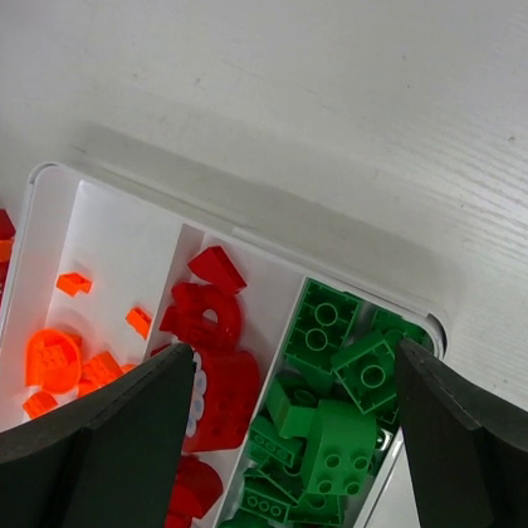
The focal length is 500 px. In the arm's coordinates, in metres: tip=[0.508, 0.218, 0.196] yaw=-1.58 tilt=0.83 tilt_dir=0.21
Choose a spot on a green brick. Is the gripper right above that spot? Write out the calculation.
Green brick: pixel (342, 438)
Spot straight below the gripper: (357, 305)
Offset right in the picture ≈ -0.005 m
Offset up in the picture ≈ -0.069 m
Picture right, in the arm's axes = (cos(yaw), sin(yaw)) = (cos(-1.58), sin(-1.58)) = (-0.009, -1.000)
Picture up, in the arm's axes = (-sin(yaw), cos(yaw)) = (1.000, -0.009)
Move = offset right × picture right + offset up × picture up = -0.005 × (-0.009, -1.000) + (-0.069) × (1.000, -0.009) = (-0.069, 0.006) m
Goal = tip + move = (0.508, 0.218) + (-0.069, 0.006) = (0.439, 0.224) m
Length of the move = √((-0.069)² + 0.006²) = 0.069 m
Lined up (within 0.02 m)? 0.069 ≥ 0.02, so no
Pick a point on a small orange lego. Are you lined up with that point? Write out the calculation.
Small orange lego: pixel (72, 283)
Spot straight below the gripper: (357, 305)
Offset right in the picture ≈ -0.196 m
Offset up in the picture ≈ 0.011 m
Picture right, in the arm's axes = (cos(yaw), sin(yaw)) = (cos(-1.58), sin(-1.58)) = (-0.009, -1.000)
Picture up, in the arm's axes = (-sin(yaw), cos(yaw)) = (1.000, -0.009)
Move = offset right × picture right + offset up × picture up = -0.196 × (-0.009, -1.000) + 0.011 × (1.000, -0.009) = (0.013, 0.196) m
Goal = tip + move = (0.508, 0.218) + (0.013, 0.196) = (0.521, 0.414) m
Length of the move = √(0.013² + 0.196²) = 0.196 m
Lined up (within 0.02 m)? 0.196 ≥ 0.02, so no
